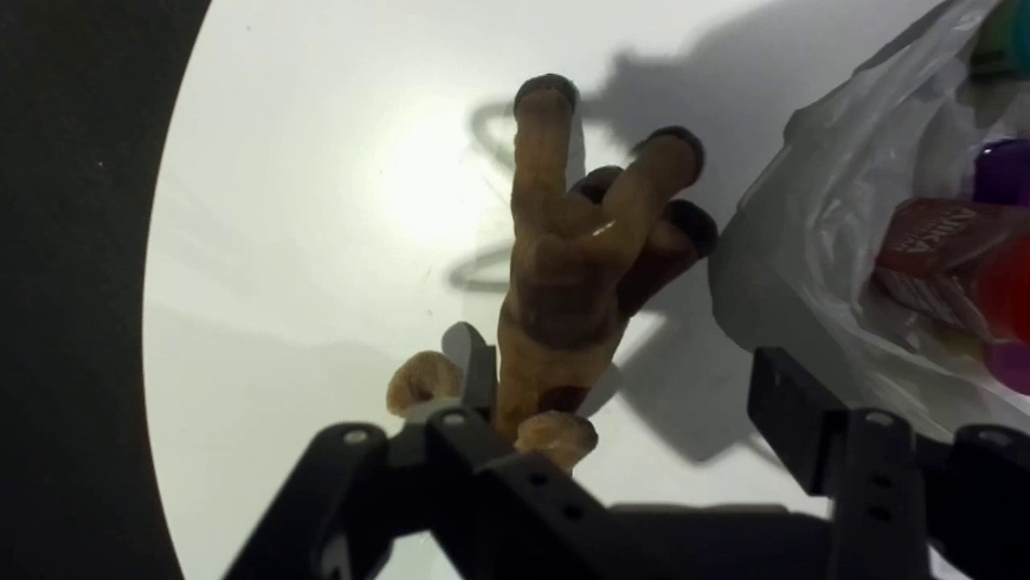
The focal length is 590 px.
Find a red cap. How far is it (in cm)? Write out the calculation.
Position in the image: (1003, 280)
Edge pixels: (1003, 245), (1003, 334)
Size in pixels = 334 - 245 = 89 px
Physical size ≈ 3.3 cm
Distance from the camera = focal length * physical size / size in pixels = 590 * 3.3 / 89 = 21.9 cm
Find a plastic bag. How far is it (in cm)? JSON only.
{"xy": [885, 142], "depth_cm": 26.2}
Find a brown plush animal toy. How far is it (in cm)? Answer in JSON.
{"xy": [609, 240], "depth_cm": 23.7}
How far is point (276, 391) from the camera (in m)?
0.359
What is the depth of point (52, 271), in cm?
94.4
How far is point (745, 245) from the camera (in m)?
0.315
